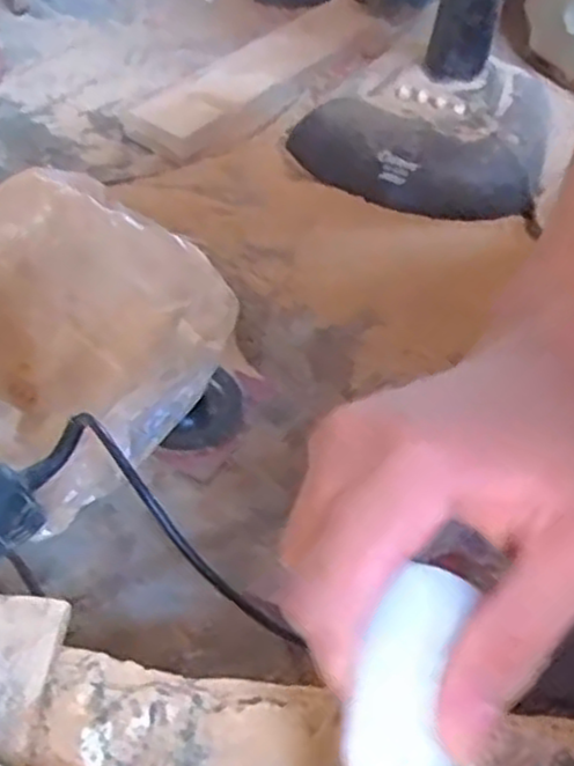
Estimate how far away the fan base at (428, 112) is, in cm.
82.0
